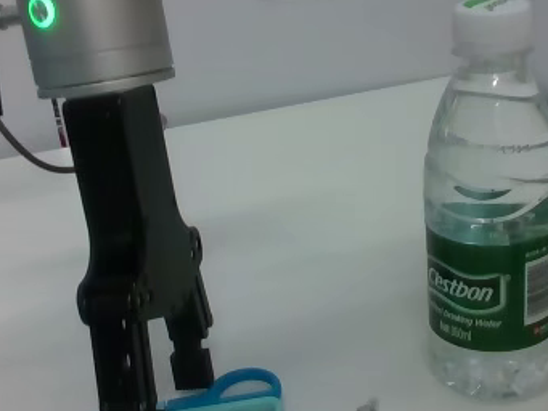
Is the spot at pixel (x=143, y=34) more than 7 inches from where the picture was taken? Answer yes or no.
Yes.
The spot at pixel (x=28, y=187) closer than 60 inches to the lens? Answer yes or no.
Yes.
From where the camera stands, is the spot at pixel (x=16, y=354) or the spot at pixel (x=341, y=151) closer?
The spot at pixel (x=16, y=354).
which one closer to camera, the spot at pixel (x=447, y=105) or the spot at pixel (x=77, y=219)?
The spot at pixel (x=447, y=105).
Distance of the spot at pixel (x=339, y=317) from the lens? (in inches)
About 20.9 inches.
From the spot at pixel (x=341, y=151), how far is the spot at pixel (x=143, y=34)? (in inches)
About 16.2 inches.
Report the point-to-point distance between the spot at pixel (x=77, y=219) and the spot at pixel (x=447, y=105). (in inches)
About 13.7 inches.
